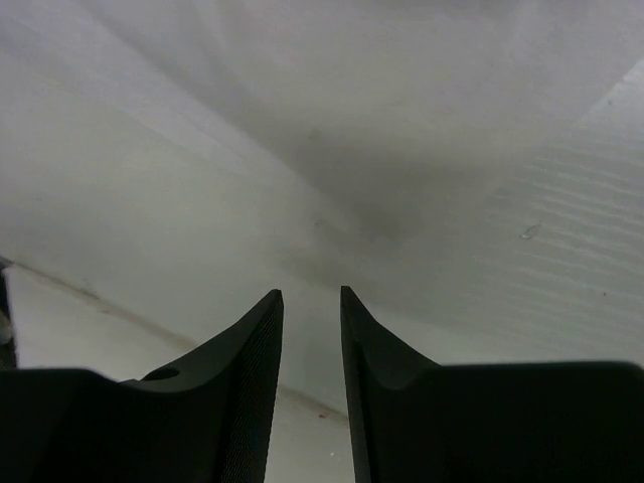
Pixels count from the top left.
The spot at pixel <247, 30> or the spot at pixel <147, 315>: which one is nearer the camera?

the spot at pixel <247, 30>

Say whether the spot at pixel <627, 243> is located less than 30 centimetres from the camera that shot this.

yes

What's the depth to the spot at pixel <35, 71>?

22.4 centimetres

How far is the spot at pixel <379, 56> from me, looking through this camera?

15.1 centimetres

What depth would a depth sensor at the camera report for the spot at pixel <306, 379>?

20.7 centimetres

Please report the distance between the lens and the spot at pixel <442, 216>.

15.8 centimetres

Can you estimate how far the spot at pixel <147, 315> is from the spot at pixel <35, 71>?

15.5 centimetres

